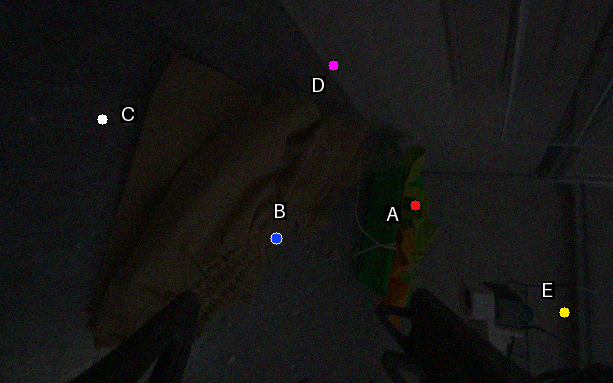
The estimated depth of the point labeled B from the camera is 32 centimeters.
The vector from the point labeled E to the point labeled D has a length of 83 centimeters.
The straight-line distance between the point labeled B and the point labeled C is 23 centimeters.
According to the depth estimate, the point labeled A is 60 centimeters from the camera.
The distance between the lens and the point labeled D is 46 centimeters.
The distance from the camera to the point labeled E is 58 centimeters.
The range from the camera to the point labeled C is 20 centimeters.
